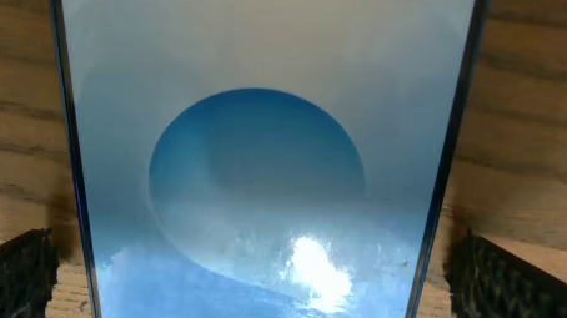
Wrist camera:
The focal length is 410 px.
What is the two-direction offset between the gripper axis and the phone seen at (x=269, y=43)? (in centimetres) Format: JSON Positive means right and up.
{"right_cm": 0.3, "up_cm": 5.1}

